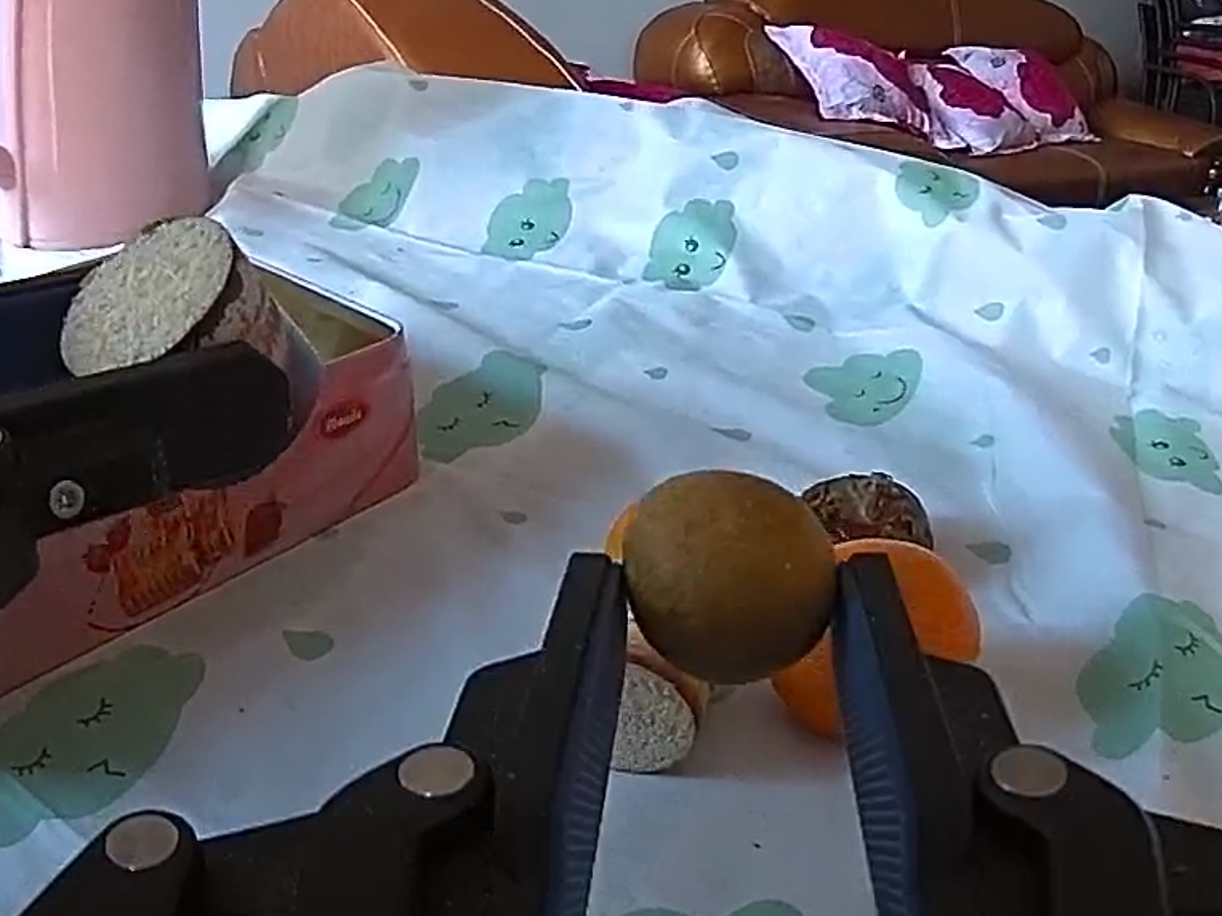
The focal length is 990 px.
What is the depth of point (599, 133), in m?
0.536
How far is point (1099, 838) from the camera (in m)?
0.068
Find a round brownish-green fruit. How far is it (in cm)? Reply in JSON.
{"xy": [729, 559], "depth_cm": 11.0}
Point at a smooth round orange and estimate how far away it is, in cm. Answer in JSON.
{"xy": [944, 617], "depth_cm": 19.7}
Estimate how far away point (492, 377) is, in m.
0.356
